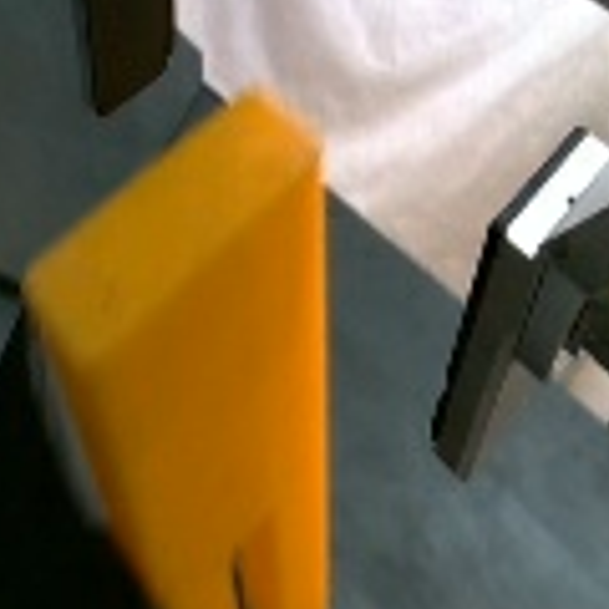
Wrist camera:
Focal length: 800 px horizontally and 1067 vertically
Q1. is the point at x=428, y=149 more distant from the lens than the point at x=418, y=601
Return a boolean.
A1. True

Q2. Work out how far the point at x=408, y=119 is from the camera's viewpoint. [mm] Digits only.
A2. 672

Q3. hey which is further back, the point at x=291, y=373 or the point at x=373, y=438
A3. point at x=373, y=438

